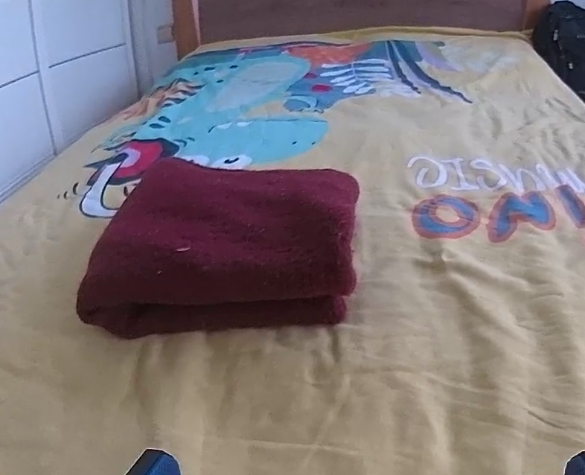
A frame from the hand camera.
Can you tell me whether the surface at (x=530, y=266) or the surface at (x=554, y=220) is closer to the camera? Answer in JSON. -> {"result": "surface at (x=530, y=266)"}
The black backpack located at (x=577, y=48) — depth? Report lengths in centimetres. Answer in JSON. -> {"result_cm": 140.9}
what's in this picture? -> A folded dark red cloth item lies on a bed with a yellow, cartoon dinosaur-print sheet, with white paneling on the left, a wooden headboard at the back and a black bag at the right edge.
